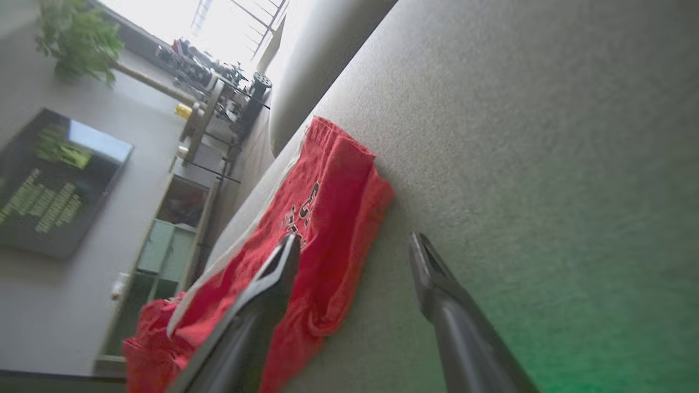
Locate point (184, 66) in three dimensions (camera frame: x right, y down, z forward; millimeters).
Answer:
(-1520, -1397, 2429)

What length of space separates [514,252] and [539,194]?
2.1 centimetres

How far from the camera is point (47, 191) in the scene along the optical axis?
191.3cm

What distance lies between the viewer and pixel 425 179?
132 millimetres

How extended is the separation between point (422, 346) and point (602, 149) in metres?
0.09

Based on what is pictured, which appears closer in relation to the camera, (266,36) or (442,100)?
(442,100)

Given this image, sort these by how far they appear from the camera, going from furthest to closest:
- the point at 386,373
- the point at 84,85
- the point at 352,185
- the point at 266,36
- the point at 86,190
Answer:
the point at 266,36 > the point at 84,85 > the point at 86,190 > the point at 352,185 > the point at 386,373

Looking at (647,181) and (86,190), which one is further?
(86,190)

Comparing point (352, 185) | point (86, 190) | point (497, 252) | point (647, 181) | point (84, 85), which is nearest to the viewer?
point (647, 181)

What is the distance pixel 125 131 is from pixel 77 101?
47.3 cm

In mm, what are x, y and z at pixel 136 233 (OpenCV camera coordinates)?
(-1830, 134, 2265)

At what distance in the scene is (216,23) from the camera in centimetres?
322.0

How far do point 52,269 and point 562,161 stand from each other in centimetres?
277.5

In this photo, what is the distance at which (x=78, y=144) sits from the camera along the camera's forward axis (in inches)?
87.28

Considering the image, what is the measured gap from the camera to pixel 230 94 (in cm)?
281.6

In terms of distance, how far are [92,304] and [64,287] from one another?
21.4 cm

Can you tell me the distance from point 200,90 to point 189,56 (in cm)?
30.6

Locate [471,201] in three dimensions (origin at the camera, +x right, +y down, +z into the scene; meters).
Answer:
(0.050, -0.007, 0.109)

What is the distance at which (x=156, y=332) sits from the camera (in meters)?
0.39

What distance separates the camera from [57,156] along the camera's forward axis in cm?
206.6

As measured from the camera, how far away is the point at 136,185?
2.46 m

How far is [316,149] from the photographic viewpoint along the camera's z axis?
0.715 ft

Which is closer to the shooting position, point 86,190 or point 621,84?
point 621,84
